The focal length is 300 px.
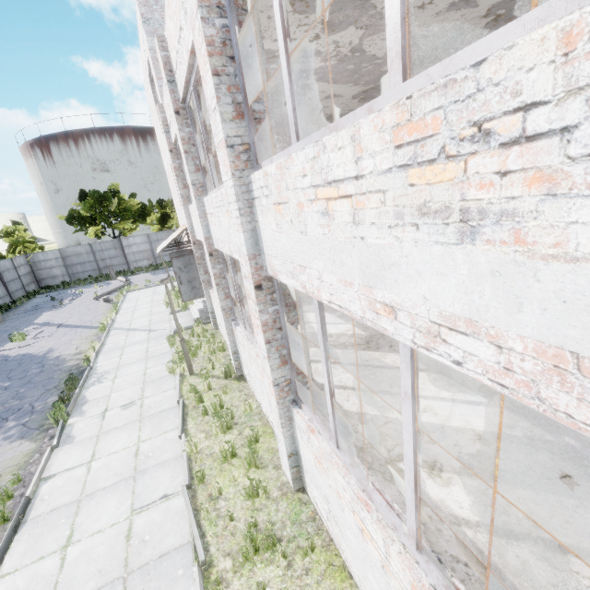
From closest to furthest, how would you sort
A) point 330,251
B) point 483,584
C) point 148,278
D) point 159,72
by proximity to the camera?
point 330,251 < point 483,584 < point 159,72 < point 148,278

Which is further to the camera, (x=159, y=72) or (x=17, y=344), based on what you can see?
(x=17, y=344)

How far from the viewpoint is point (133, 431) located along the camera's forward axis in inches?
299

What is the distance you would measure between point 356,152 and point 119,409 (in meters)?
9.72

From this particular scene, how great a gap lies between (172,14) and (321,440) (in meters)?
7.70

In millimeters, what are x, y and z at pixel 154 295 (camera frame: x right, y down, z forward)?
(-10082, 33, 21156)

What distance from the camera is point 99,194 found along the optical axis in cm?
3155

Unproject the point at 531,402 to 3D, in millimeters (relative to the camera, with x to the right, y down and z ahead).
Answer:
(951, 432, 1187)

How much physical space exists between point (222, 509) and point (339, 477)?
3013mm

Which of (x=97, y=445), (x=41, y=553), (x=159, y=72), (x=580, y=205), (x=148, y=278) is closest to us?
(x=580, y=205)

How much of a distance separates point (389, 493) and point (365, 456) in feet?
2.08

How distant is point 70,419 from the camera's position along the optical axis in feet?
27.8

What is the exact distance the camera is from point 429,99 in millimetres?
1256

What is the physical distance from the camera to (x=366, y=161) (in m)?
1.71

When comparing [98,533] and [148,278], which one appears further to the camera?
[148,278]

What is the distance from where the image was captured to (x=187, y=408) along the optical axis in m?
8.17

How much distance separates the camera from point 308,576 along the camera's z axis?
4.16 meters

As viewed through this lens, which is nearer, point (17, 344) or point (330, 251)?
point (330, 251)

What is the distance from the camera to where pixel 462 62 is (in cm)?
121

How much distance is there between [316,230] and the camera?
248cm

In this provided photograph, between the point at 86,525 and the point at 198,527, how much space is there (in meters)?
2.19

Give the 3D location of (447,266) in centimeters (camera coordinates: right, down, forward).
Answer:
(72, -13, 139)

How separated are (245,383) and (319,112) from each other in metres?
9.94
